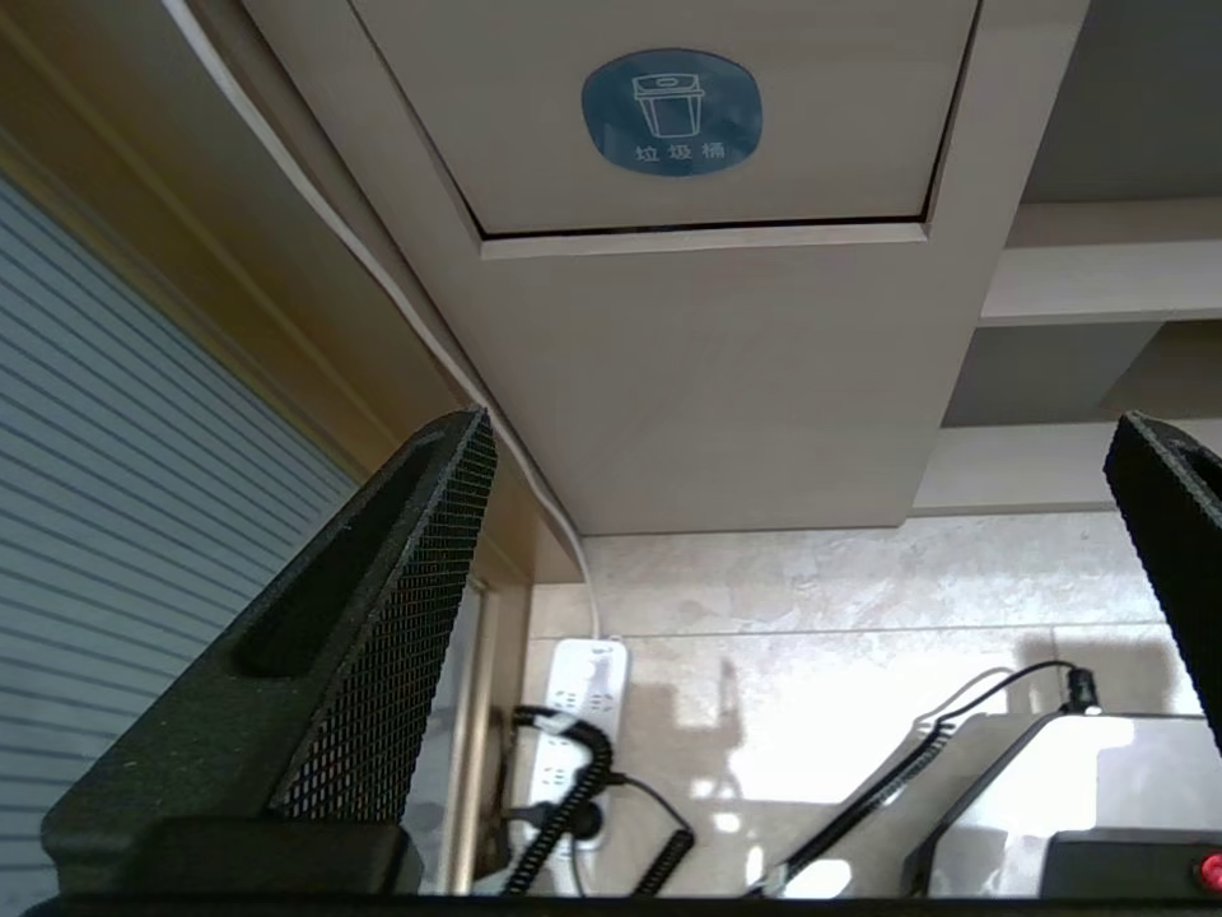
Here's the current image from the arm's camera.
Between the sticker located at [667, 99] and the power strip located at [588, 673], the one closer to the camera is the sticker.
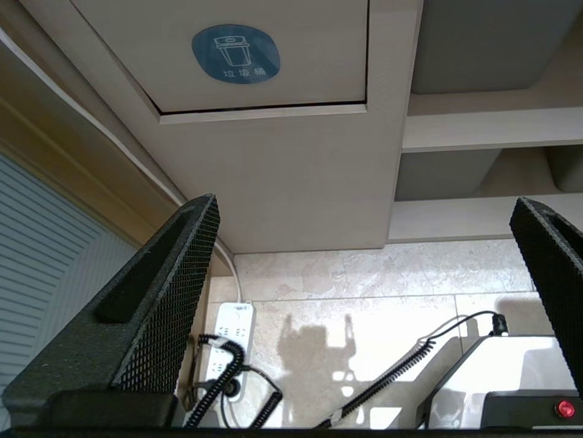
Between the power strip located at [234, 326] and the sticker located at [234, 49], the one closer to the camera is the sticker.
